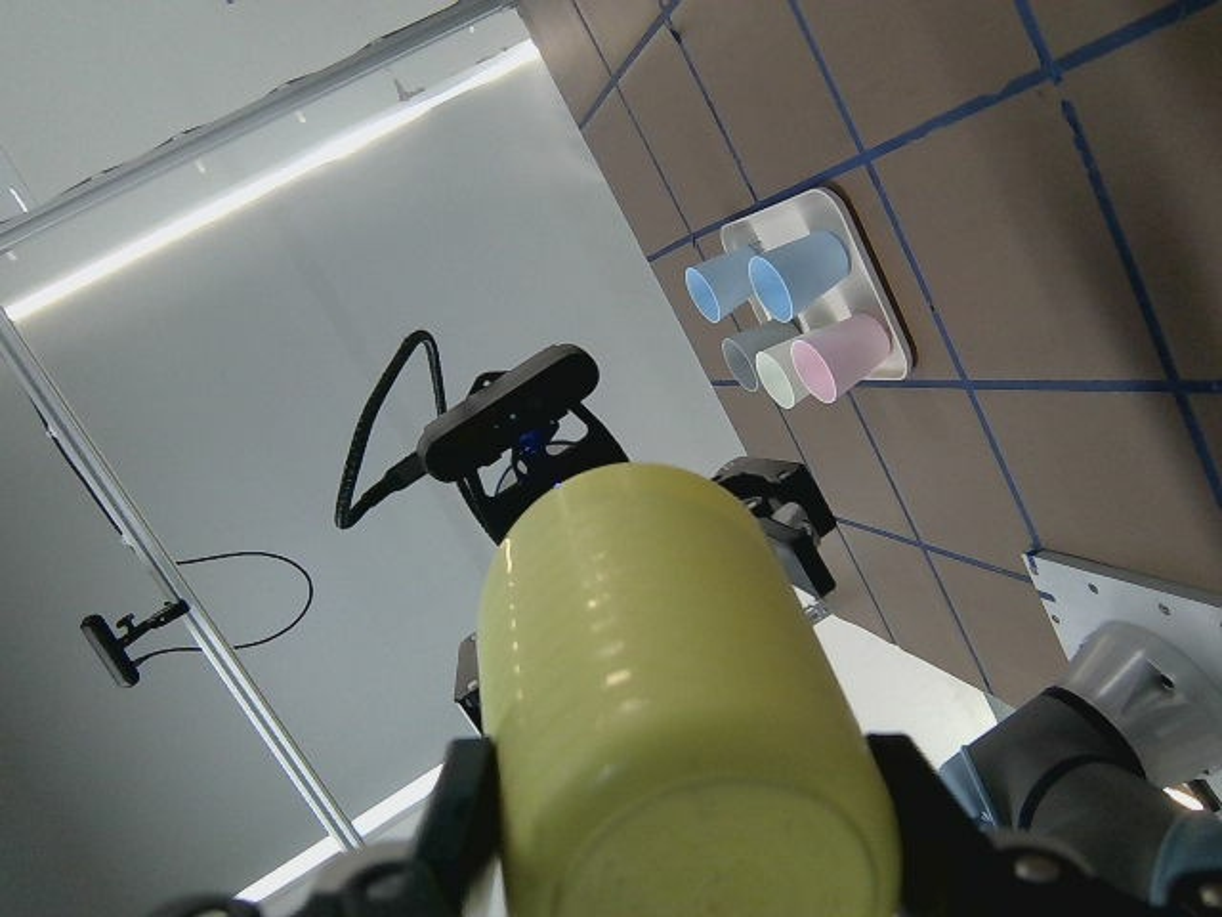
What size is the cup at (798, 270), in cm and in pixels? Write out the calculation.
True span: about 9.8 cm
Endpoints: (759, 297), (840, 243)
Apparent span = sqrt((840 - 759)^2 + (297 - 243)^2) = 97 px
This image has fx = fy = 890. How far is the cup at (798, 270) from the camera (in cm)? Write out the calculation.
Distance from the camera = focal length * true span / apparent span = 890 * 9.8 / 97 = 89.9 cm
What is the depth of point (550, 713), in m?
0.128
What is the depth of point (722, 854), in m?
0.113
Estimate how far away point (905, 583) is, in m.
1.258
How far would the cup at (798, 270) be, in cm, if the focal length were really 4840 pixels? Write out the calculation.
Distance from the camera = focal length * true span / apparent span = 4840 * 9.8 / 97 = 489.0 cm
